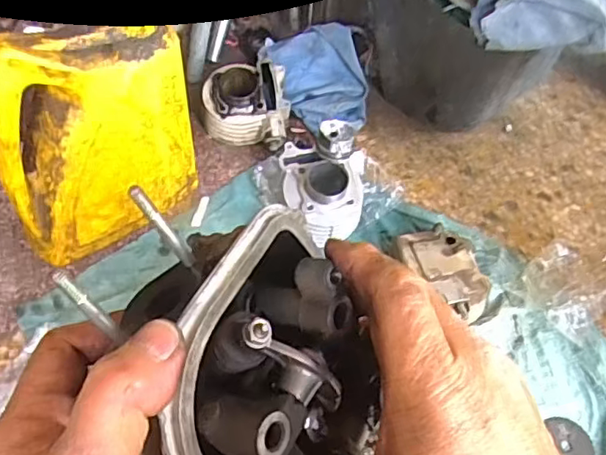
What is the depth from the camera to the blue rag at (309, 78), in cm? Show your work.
Opposite edges: (315, 25), (315, 133)
Actual span across the view ~ 17.6 cm
Apparent span = 133 - 25 = 108 px
Focal length ~ 580 px
Distance = focal length * actual span / apparent span = 580 * 17.6 / 108 = 94.5 cm
